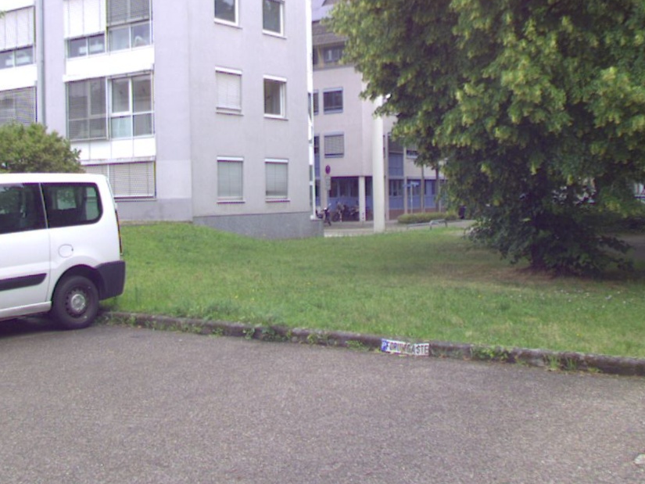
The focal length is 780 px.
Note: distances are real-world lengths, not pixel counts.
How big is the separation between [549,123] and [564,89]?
0.53 m

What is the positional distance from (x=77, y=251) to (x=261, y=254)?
35.3 feet

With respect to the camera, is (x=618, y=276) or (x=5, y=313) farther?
(x=618, y=276)

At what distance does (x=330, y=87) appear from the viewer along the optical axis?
53947 mm

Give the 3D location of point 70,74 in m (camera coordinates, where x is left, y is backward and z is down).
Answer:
(9.45, -28.34, -6.10)

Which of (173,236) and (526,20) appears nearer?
(526,20)

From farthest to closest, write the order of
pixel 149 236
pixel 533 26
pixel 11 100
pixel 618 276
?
pixel 11 100 > pixel 149 236 > pixel 618 276 > pixel 533 26

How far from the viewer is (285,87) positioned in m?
29.8

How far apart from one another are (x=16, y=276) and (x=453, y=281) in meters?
7.29

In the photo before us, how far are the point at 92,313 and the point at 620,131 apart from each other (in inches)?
294

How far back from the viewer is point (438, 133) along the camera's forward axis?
1248 centimetres

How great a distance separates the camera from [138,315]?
983cm

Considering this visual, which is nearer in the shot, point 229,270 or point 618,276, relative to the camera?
point 618,276

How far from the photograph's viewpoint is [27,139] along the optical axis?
942 inches

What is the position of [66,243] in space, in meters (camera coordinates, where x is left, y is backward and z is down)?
(3.17, -9.43, 0.02)

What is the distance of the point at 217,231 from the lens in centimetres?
2679

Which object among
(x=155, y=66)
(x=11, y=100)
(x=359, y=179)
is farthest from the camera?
(x=359, y=179)

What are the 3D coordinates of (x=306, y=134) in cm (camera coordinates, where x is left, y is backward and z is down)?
(67, -3092, -420)

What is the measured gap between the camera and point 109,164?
2728 cm

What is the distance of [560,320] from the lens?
8.84 metres

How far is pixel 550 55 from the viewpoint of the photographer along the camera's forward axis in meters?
10.9

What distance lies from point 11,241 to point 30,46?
75.0 feet

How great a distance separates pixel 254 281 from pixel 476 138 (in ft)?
15.3
